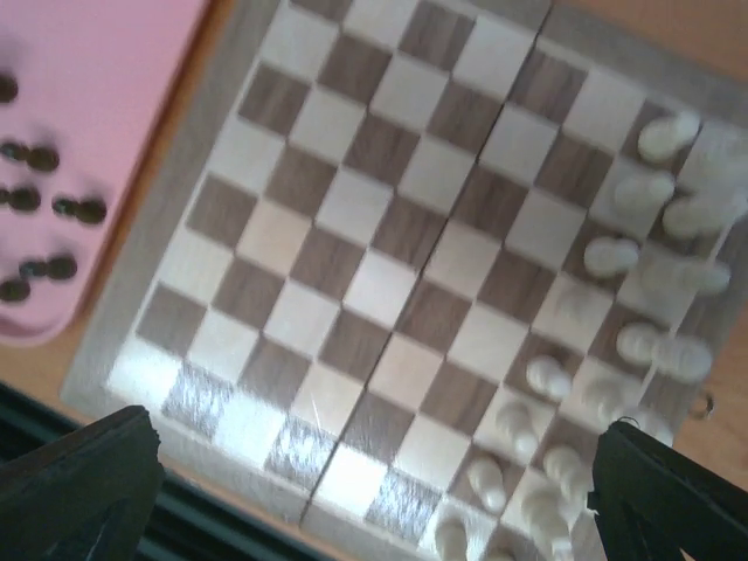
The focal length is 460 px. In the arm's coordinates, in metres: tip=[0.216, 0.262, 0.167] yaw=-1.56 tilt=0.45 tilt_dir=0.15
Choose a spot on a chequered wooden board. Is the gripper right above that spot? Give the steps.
Chequered wooden board: at (401, 201)
Where the gripper would land: (398, 349)
Gap right in the image ~ 0.001 m
Gap up in the image ~ 0.072 m
Image right, in the arm's axes = (cos(yaw), sin(yaw)) = (cos(-1.56), sin(-1.56)) = (0.011, -1.000)
Image up, in the arm's axes = (-sin(yaw), cos(yaw)) = (1.000, 0.011)
Move = gap right * image right + gap up * image up = 0.001 * (0.011, -1.000) + 0.072 * (1.000, 0.011) = (0.072, 0.000) m
Goal = tip + move = (0.216, 0.262) + (0.072, 0.000) = (0.288, 0.262) m
Length of the move = sqrt(0.072**2 + 0.000**2) = 0.072 m
Lined up (within 0.02 m)? 0.072 >= 0.02, so no
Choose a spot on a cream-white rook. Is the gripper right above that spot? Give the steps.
Cream-white rook: at (666, 134)
Where the gripper would land: (398, 349)
Gap right in the image ~ 0.116 m
Gap up in the image ~ 0.098 m
Image right, in the arm's axes = (cos(yaw), sin(yaw)) = (cos(-1.56), sin(-1.56)) = (0.011, -1.000)
Image up, in the arm's axes = (-sin(yaw), cos(yaw)) = (1.000, 0.011)
Move = gap right * image right + gap up * image up = 0.116 * (0.011, -1.000) + 0.098 * (1.000, 0.011) = (0.099, -0.115) m
Goal = tip + move = (0.216, 0.262) + (0.099, -0.115) = (0.315, 0.147) m
Length of the move = sqrt(0.099**2 + (-0.115)**2) = 0.152 m
Lined up (within 0.02 m)? 0.152 >= 0.02, so no
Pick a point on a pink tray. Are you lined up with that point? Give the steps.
Pink tray: at (95, 63)
Where the gripper would land: (398, 349)
Gap right in the image ~ -0.171 m
Gap up in the image ~ 0.155 m
Image right, in the arm's axes = (cos(yaw), sin(yaw)) = (cos(-1.56), sin(-1.56)) = (0.011, -1.000)
Image up, in the arm's axes = (-sin(yaw), cos(yaw)) = (1.000, 0.011)
Move = gap right * image right + gap up * image up = -0.171 * (0.011, -1.000) + 0.155 * (1.000, 0.011) = (0.153, 0.173) m
Goal = tip + move = (0.216, 0.262) + (0.153, 0.173) = (0.369, 0.435) m
Length of the move = sqrt(0.153**2 + 0.173**2) = 0.231 m
Lined up (within 0.02 m)? 0.231 >= 0.02, so no
